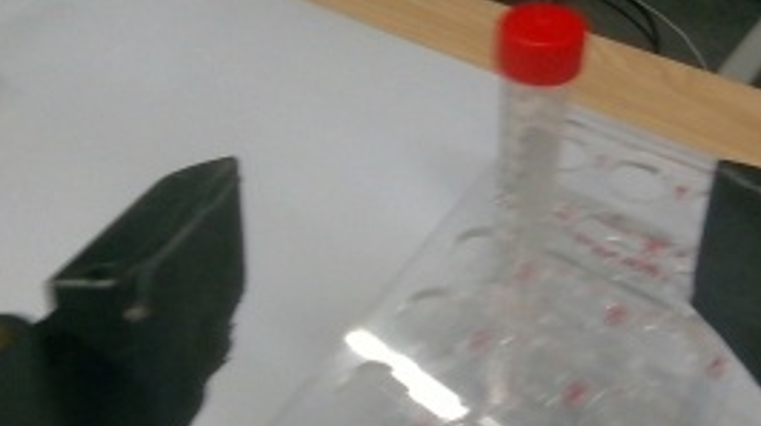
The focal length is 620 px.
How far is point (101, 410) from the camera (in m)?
0.068
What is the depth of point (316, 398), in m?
0.140
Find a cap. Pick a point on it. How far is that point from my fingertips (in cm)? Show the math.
Where the fingertips would meet: at (457, 198), depth ≈ 11.2 cm
Cap: at (542, 30), depth ≈ 14.0 cm
Forward = object depth - fingertip depth = 14.0 - 11.2 = 2.8 cm
Right of the fingertips ≈ 2.1 cm
Down from the fingertips ≈ -3.6 cm
Total distance = sqrt(forward^2 + right^2 + down^2) = sqrt(2.8^2 + 2.1^2 + (-3.6)^2) = 5.0 cm
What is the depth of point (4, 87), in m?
0.356
